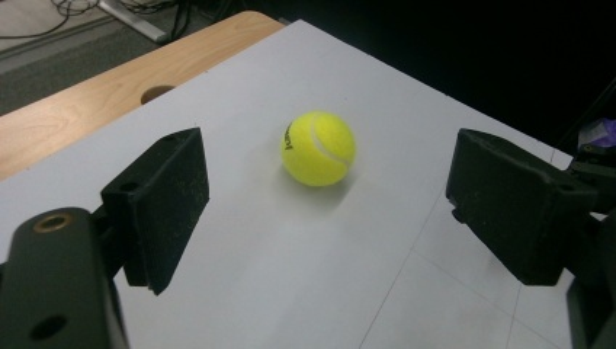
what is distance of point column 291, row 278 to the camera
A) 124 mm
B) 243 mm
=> B
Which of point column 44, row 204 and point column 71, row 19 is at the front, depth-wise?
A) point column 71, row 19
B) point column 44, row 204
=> B
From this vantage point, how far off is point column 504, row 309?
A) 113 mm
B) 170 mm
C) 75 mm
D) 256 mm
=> D
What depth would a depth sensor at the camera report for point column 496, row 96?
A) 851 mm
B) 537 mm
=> A
